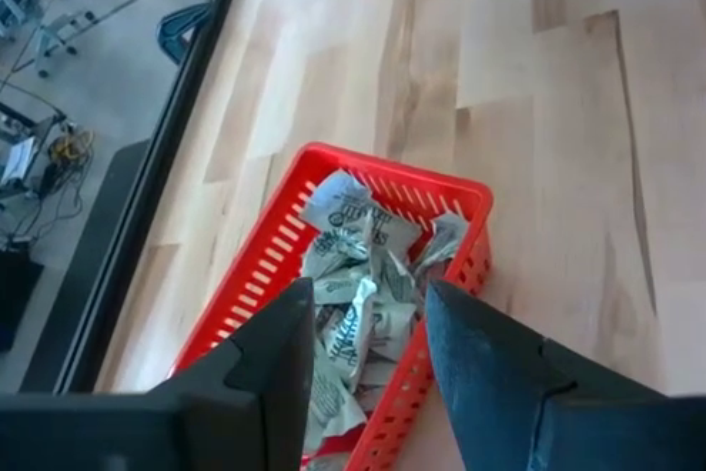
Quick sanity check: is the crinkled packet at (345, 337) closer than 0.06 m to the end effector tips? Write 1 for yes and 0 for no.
0
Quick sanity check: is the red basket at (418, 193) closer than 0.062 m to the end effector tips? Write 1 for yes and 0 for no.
0
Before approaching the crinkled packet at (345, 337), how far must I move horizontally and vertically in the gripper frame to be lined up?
left: 0.003 m, down: 0.058 m
